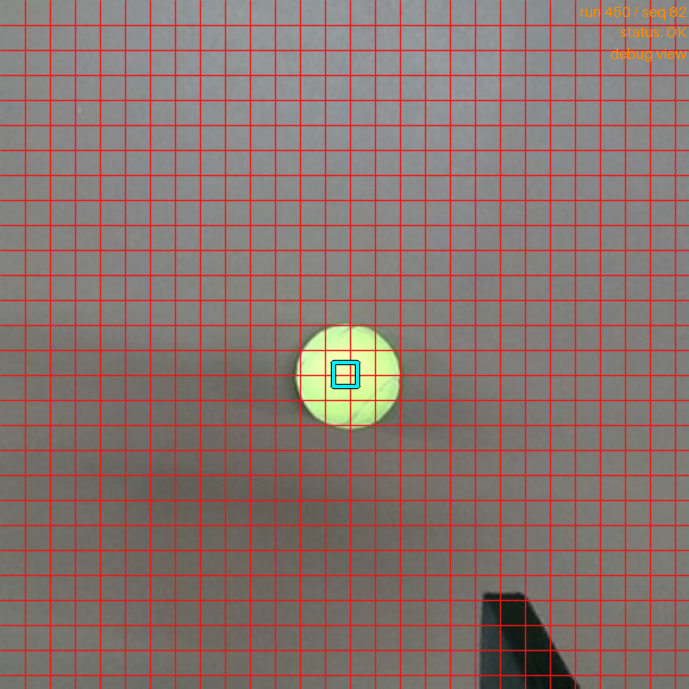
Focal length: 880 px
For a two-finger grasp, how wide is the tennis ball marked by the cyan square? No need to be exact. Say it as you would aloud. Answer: sixty-seven millimetres
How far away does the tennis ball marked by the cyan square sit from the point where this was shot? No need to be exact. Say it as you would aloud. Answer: five hundred thirty-six millimetres
